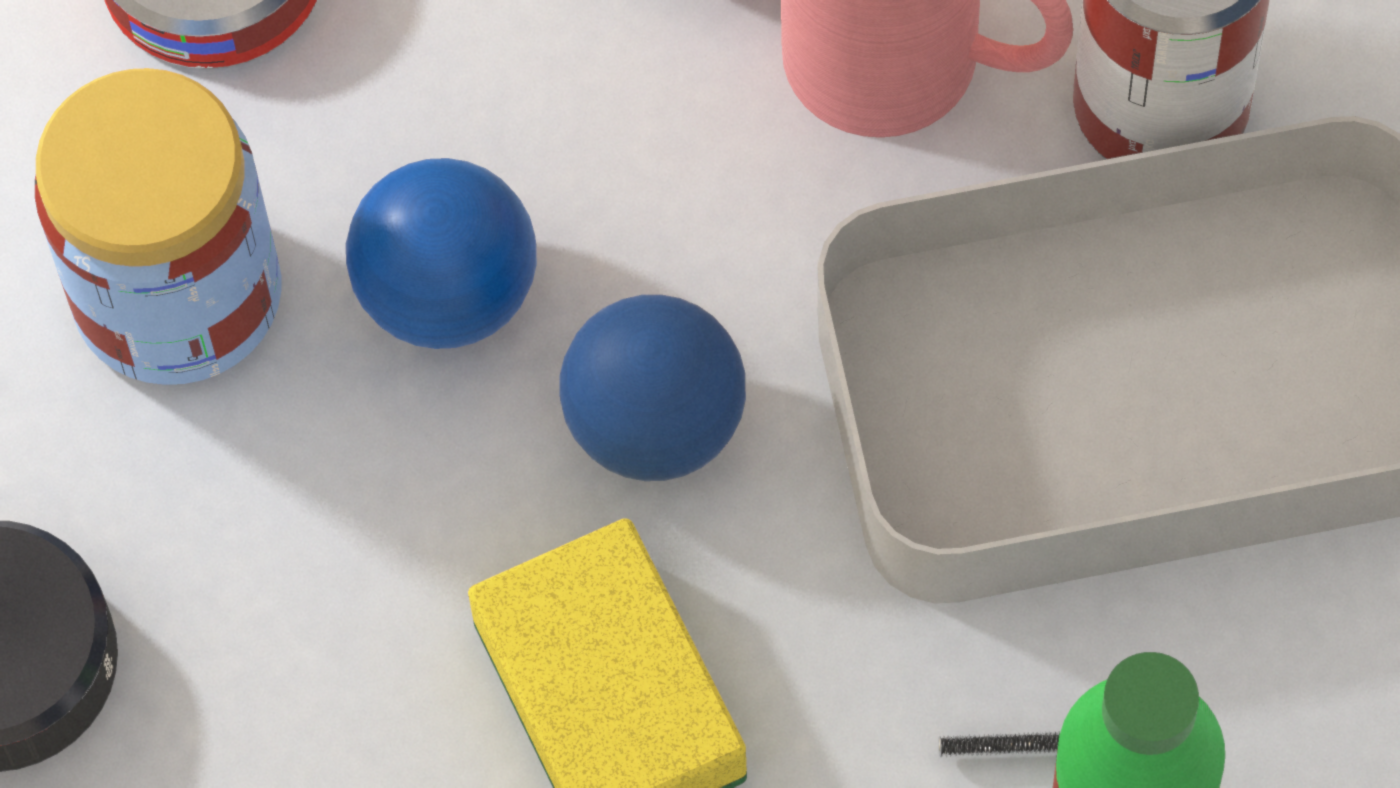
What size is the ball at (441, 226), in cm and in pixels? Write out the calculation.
Actual size ≈ 6.8 cm
Endpoints: (441, 158), (441, 348)
Apparent size = 348 − 158 = 190 px
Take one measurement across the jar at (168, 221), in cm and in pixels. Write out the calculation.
Actual size ≈ 7.6 cm
Endpoints: (54, 260), (261, 191)
Apparent size = √((261 − 54)² + (260 − 191)²) = 218 px
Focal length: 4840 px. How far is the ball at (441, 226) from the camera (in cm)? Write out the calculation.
Distance = focal length × actual size ÷ apparent size = 4840 × 6.8 ÷ 190 = 173.2 cm
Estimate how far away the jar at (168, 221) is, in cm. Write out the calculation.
Distance = focal length × actual size ÷ apparent size = 4840 × 7.6 ÷ 218 = 168.7 cm
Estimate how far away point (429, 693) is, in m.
1.717
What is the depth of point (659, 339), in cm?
169.7
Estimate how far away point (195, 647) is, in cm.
172.6
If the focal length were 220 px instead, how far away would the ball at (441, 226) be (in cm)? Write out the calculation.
Distance = focal length × actual size ÷ apparent size = 220 × 6.8 ÷ 190 = 7.9 cm
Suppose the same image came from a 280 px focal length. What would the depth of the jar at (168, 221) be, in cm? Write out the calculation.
Distance = focal length × actual size ÷ apparent size = 280 × 7.6 ÷ 218 = 9.8 cm
